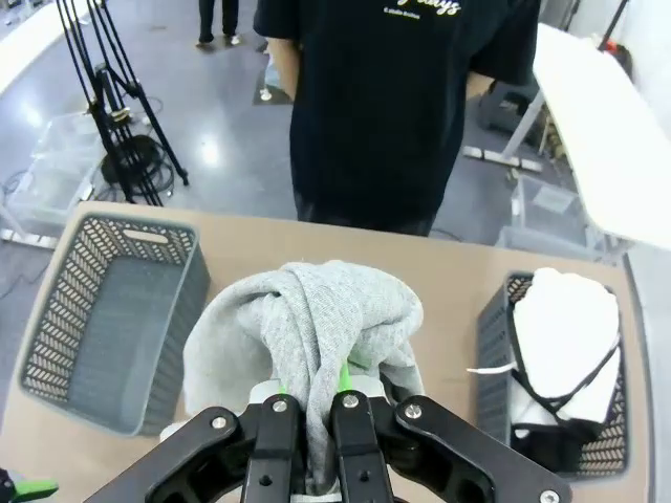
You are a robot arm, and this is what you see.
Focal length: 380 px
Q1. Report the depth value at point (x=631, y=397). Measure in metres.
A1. In camera coordinates, point (x=631, y=397) has a depth of 0.534 metres.

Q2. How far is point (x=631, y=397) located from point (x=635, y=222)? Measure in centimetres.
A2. Taking depth into account, point (x=631, y=397) and point (x=635, y=222) are 46.8 centimetres apart.

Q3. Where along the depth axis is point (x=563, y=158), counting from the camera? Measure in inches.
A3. From the viewpoint of this photo, point (x=563, y=158) is 83.5 inches away.

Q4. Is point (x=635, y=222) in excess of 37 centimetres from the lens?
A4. yes

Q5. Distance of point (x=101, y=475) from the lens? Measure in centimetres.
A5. Measured from the camera, point (x=101, y=475) is 43.9 centimetres away.

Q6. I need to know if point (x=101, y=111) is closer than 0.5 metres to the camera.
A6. no

